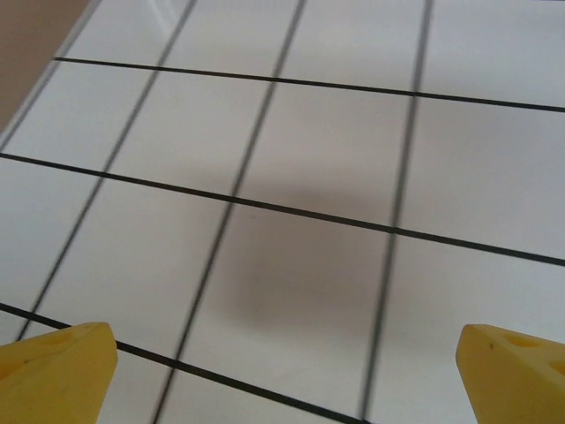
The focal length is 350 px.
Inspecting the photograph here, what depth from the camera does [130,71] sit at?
289 mm

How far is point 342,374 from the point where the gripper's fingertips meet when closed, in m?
0.097

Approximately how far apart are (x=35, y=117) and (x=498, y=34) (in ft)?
1.184

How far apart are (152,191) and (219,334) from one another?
0.108 m

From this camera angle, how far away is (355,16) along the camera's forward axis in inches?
10.80

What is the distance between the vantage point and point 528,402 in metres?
0.068

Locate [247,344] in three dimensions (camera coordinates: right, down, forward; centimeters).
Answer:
(-1.8, 7.0, 18.7)

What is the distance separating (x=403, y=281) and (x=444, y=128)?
0.105 meters

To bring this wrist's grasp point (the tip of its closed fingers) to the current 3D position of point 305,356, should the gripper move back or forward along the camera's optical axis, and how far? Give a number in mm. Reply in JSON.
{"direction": "forward", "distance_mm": 86}

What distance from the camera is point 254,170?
231 millimetres

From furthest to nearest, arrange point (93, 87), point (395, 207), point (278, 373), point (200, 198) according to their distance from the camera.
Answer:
point (93, 87)
point (200, 198)
point (395, 207)
point (278, 373)

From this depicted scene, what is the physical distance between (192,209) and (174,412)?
11.5cm

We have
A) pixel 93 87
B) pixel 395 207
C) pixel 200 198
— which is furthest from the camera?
pixel 93 87

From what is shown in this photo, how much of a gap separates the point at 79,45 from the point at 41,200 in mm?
158

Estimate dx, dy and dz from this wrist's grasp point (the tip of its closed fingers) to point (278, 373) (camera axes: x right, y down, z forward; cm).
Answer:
(-0.3, 4.8, 8.5)

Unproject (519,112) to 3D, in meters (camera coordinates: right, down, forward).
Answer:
(0.151, -0.064, 0.218)

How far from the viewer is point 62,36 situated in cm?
32.2

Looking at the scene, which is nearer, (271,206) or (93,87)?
(271,206)

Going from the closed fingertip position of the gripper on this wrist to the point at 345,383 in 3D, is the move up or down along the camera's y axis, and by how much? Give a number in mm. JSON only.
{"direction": "down", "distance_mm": 50}

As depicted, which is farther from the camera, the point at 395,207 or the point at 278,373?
the point at 395,207

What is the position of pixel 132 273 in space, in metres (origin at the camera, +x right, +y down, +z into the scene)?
(-0.091, 0.036, 0.214)

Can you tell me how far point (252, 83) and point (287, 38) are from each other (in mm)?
51

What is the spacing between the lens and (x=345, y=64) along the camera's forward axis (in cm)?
25.6

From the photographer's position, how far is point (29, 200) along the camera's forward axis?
0.818 ft

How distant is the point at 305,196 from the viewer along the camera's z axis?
217 millimetres

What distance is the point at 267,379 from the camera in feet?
0.585

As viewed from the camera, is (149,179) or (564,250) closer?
(564,250)
